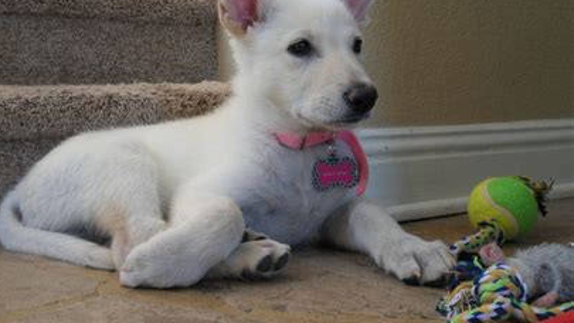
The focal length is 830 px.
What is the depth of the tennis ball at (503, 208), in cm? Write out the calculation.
Opposite edges: (467, 208), (538, 208)
Real size ≈ 6.4 cm
Apparent size = 538 − 467 = 71 px
Depth = focal length × real size ÷ apparent size = 830 × 6.4 ÷ 71 = 74.8 cm
